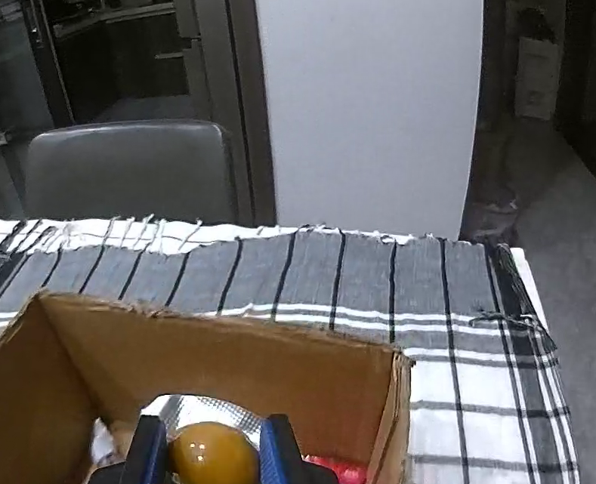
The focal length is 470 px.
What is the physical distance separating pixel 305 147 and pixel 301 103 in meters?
0.137

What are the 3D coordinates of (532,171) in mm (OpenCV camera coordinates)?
(1316, -423, 2355)

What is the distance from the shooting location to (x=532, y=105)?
294.1 cm

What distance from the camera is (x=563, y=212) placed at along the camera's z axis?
202.4 cm

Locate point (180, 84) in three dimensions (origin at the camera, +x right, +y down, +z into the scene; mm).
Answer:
(-817, -1176, 3209)

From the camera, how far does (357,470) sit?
0.961 feet

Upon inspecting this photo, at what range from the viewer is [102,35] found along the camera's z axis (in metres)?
3.021

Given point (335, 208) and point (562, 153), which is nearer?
point (335, 208)

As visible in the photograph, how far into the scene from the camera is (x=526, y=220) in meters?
1.961

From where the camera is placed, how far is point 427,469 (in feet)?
1.048

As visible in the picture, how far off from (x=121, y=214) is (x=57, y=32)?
289.0cm

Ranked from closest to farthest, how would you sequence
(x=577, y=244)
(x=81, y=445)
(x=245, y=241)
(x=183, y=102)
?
(x=81, y=445) → (x=245, y=241) → (x=577, y=244) → (x=183, y=102)

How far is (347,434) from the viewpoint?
10.96 inches

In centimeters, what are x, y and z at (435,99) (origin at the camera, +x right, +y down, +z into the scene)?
(38.6, -39.4, 120.5)

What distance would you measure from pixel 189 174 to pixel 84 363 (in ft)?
1.252

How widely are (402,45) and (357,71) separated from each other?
0.470 feet

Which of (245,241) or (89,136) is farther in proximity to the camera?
(89,136)

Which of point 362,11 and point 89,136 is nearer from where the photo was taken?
point 89,136

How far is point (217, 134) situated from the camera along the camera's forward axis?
0.623 m

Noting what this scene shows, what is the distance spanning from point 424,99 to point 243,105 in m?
0.511

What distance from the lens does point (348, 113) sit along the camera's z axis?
127.0 cm

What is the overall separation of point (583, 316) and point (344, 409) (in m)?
1.589

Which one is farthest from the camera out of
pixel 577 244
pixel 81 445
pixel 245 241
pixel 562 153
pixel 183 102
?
pixel 183 102
